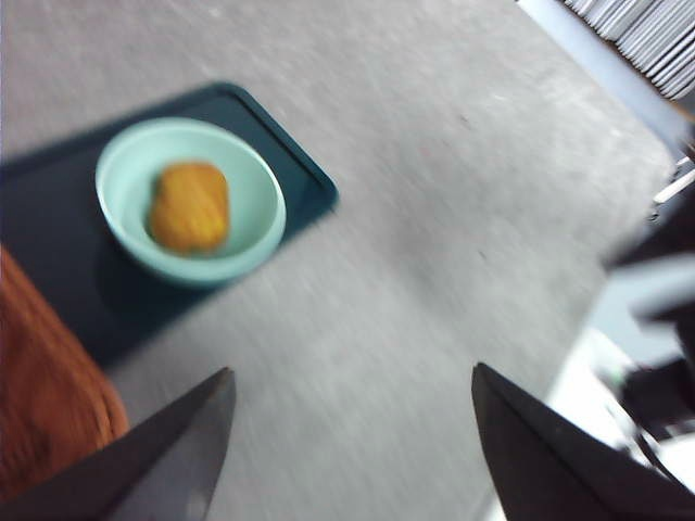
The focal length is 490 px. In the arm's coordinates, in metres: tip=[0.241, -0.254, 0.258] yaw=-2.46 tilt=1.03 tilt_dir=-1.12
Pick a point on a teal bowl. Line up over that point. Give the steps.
Teal bowl: pixel (131, 163)
Spot straight below the gripper: below the image
Gap right in the image ≈ -0.103 m
Gap up in the image ≈ 0.215 m
Image right, in the arm's axes = (cos(yaw), sin(yaw)) = (cos(-2.46), sin(-2.46)) = (-0.777, -0.630)
Image up, in the arm's axes = (-sin(yaw), cos(yaw)) = (0.630, -0.777)
Move = gap right × image right + gap up × image up = -0.103 × (-0.777, -0.630) + 0.215 × (0.630, -0.777) = (0.215, -0.102) m
New position = tip + move = (0.241, -0.254) + (0.215, -0.102) = (0.456, -0.356) m
Distance to move = √(0.215² + (-0.102)²) = 0.238 m
Lined up before the move (within 0.02 m)? 0.238 ≥ 0.02, so no
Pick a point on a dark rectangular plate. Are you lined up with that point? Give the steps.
Dark rectangular plate: pixel (112, 303)
Spot straight below the gripper: below the image
Gap right in the image ≈ -0.093 m
Gap up in the image ≈ 0.126 m
Image right, in the arm's axes = (cos(yaw), sin(yaw)) = (cos(-2.46), sin(-2.46)) = (-0.777, -0.630)
Image up, in the arm's axes = (-sin(yaw), cos(yaw)) = (0.630, -0.777)
Move = gap right × image right + gap up × image up = -0.093 × (-0.777, -0.630) + 0.126 × (0.630, -0.777) = (0.152, -0.039) m
New position = tip + move = (0.241, -0.254) + (0.152, -0.039) = (0.393, -0.293) m
Distance to move = √(0.152² + (-0.039)²) = 0.157 m
Lined up (within 0.02 m)? 0.157 ≥ 0.02, so no
